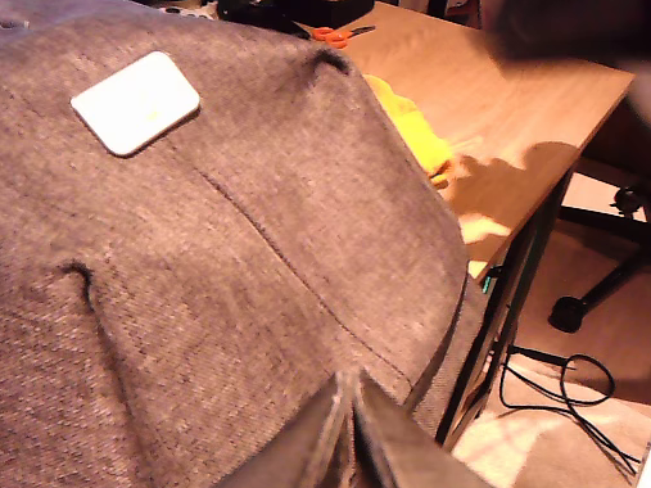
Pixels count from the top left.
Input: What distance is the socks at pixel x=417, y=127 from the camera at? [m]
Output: 0.56 m
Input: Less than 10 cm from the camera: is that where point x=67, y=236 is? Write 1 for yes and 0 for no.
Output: 0
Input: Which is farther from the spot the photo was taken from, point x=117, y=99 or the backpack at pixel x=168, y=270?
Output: point x=117, y=99
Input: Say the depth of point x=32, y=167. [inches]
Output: 8 in
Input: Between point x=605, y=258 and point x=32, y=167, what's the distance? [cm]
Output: 179 cm
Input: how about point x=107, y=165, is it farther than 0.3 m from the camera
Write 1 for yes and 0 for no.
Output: 0
